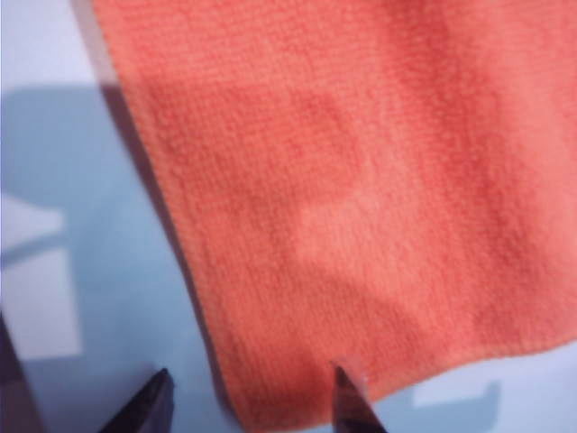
how about the spot at pixel (105,246), is it farther than 60 mm from the camera Answer: Yes
Depth of the cloth at (361,199) from the viewer? Roughly is fine. Answer: 105 mm from the camera.
Does the spot at pixel (312,377) lie beyond 200 mm of the camera? Answer: No
Is the spot at pixel (17,354) less than 43 mm from the camera? Answer: No
Judging from the image, how far is the cloth at (361,199) from the spot at pixel (423,62)? Roughly is fine. Answer: 36 mm or so.
distance camera the spot at pixel (352,283)
Roughly is fine. Answer: Somewhere near 109 mm.
